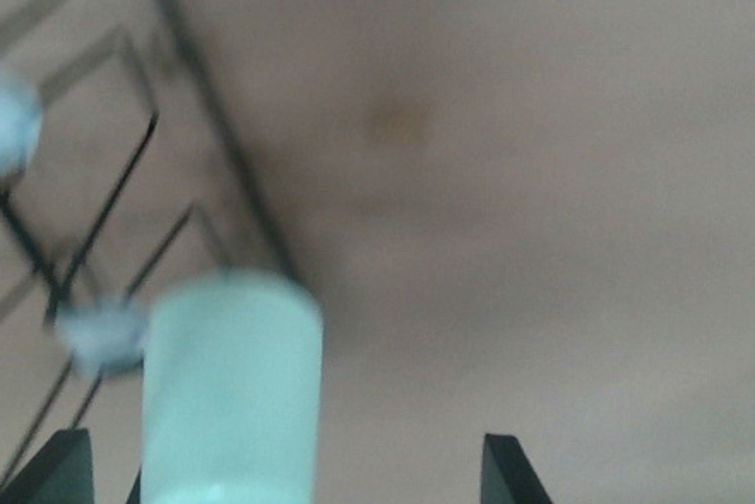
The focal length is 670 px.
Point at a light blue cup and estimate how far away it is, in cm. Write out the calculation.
Position in the image: (231, 402)
Endpoints: (144, 417), (317, 422)
Size in pixels = sqrt((317 - 144)^2 + (422 - 417)^2) = 173 px
Physical size ≈ 5.8 cm
Depth = focal length * physical size / size in pixels = 670 * 5.8 / 173 = 22.5 cm
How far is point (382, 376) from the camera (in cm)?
38.3
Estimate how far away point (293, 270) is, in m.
0.352
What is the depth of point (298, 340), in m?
0.235
